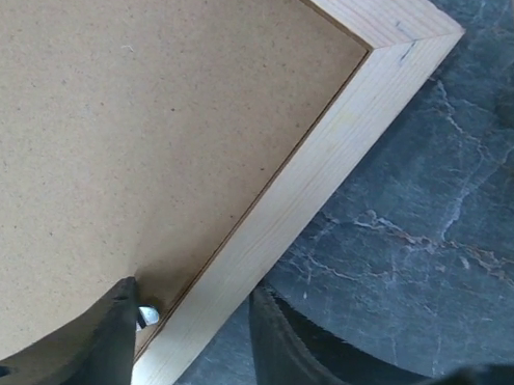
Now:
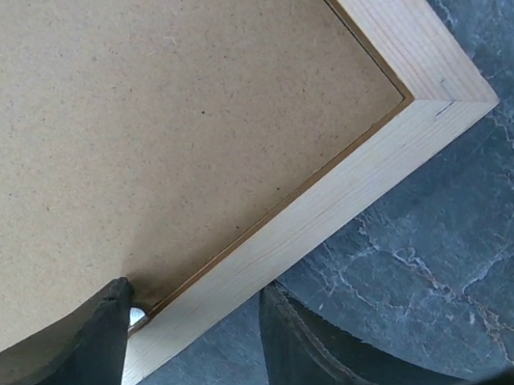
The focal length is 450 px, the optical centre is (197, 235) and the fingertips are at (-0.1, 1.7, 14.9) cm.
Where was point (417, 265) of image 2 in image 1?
[384, 225]
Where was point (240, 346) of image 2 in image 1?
[243, 356]
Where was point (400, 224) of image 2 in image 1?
[348, 190]
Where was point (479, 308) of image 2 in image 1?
[468, 250]
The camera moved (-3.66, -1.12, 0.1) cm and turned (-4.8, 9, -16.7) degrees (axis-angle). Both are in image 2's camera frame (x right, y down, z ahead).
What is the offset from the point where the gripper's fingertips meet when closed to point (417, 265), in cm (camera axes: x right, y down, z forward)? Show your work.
In image 1: (384, 225)
Lens distortion: small
Without the rotation = (384, 225) rotated by (4.8, -9, 16.7) degrees = (307, 231)
Parallax in x = 307 − 417 = -110 px
Pixels from centre = 307 − 197 = 110 px
Depth = (focal length × move right − pixels from centre × move ahead) ÷ parallax = (450 × (-3.66) − 110 × 0.1) ÷ (-110) = (-1647 − 11) ÷ (-110) = -1658 ÷ (-110) = 15.1 cm
Right of the camera = (x − centre x) × depth ÷ focal length = (417 − 197) × 15.1 ÷ 450 = 7.4 cm
Down from the camera = (y − centre y) × depth ÷ focal length = (265 − 235) × 15.1 ÷ 450 = 1.0 cm
Offset = (right, down, depth) − fingertips = (7.4, 1.0, 15.1) − (-0.1, 1.7, 14.9) = (7.5, -0.7, 0.2) cm
Between the fingers? no
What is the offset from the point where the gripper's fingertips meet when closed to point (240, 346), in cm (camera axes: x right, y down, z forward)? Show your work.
In image 1: (243, 356)
Lens distortion: small
Without the rotation = (243, 356) rotated by (4.8, -9, 16.7) degrees = (142, 315)
Parallax in x = 142 − 240 = -98 px
Pixels from centre = 142 − 197 = -55 px
Depth = (focal length × move right − pixels from centre × move ahead) ÷ parallax = (450 × (-3.66) − (-55) × 0.1) ÷ (-98) = (-1647 − (-5.5)) ÷ (-98) = -1641.5 ÷ (-98) = 16.8 cm
Right of the camera = (x − centre x) × depth ÷ focal length = (240 − 197) × 16.8 ÷ 450 = 1.6 cm
Down from the camera = (y − centre y) × depth ÷ focal length = (346 − 235) × 16.8 ÷ 450 = 4.1 cm
Offset = (right, down, depth) − fingertips = (1.6, 4.1, 16.8) − (-0.1, 1.7, 14.9) = (1.7, 2.4, 1.9) cm
Between the fingers? no
